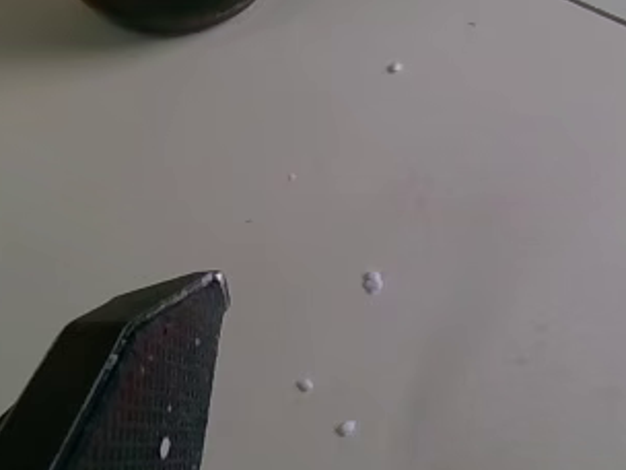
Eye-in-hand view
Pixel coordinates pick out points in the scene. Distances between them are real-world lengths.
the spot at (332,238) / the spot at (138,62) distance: 6.2 cm
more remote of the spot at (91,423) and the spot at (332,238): the spot at (332,238)
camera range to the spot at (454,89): 18.8 cm
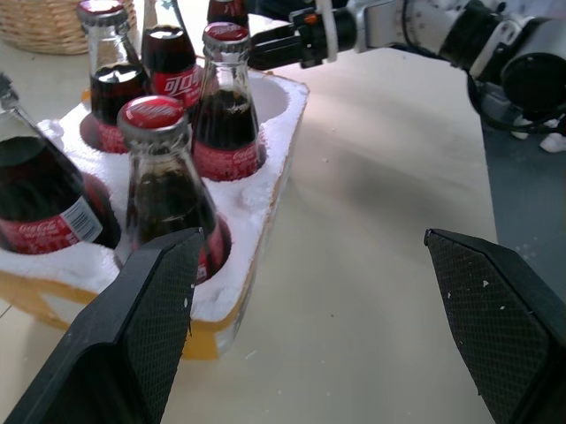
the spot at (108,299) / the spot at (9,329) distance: 25.4 cm
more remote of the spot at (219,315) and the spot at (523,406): the spot at (219,315)
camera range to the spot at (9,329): 24.6 cm
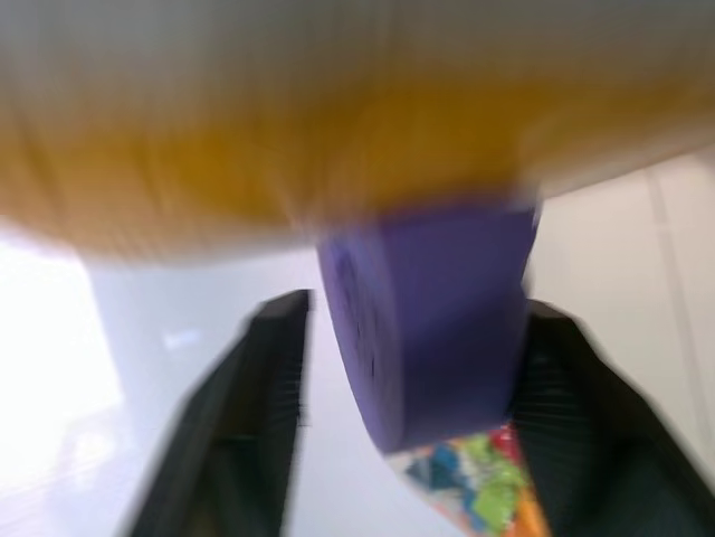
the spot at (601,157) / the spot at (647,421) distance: 4.0 cm
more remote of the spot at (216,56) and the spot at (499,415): the spot at (499,415)
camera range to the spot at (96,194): 6.5 cm
